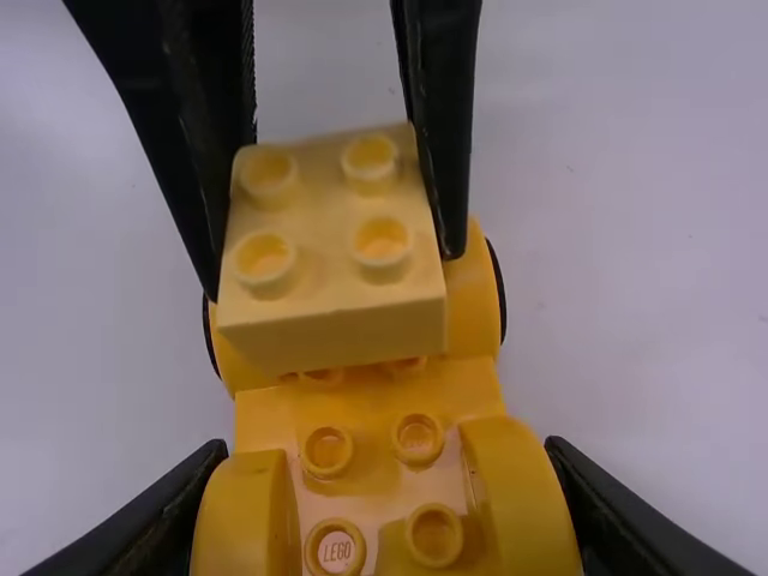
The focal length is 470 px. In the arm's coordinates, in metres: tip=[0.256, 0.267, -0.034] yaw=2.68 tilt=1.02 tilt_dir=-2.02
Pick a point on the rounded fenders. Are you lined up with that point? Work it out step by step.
Rounded fenders: pixel (523, 499)
Where the gripper would land if lowered vertically: (388, 466)
Error right in the image ≈ 0.020 m
Error up in the image ≈ -0.010 m
Image right, in the arm's axes = (cos(yaw), sin(yaw)) = (cos(2.68), sin(2.68)) = (-0.895, 0.445)
Image up, in the arm's axes = (-sin(yaw), cos(yaw)) = (-0.445, -0.895)
Move = error right × image right + error up × image up = 0.020 × (-0.895, 0.445) + (-0.010) × (-0.445, -0.895) = (-0.013, 0.018) m
Goal = tip + move = (0.256, 0.267) + (-0.013, 0.018) = (0.243, 0.285) m
Distance to move = √((-0.013)² + 0.018²) = 0.022 m
Lined up (within 0.02 m)? 0.022 ≥ 0.02, so no
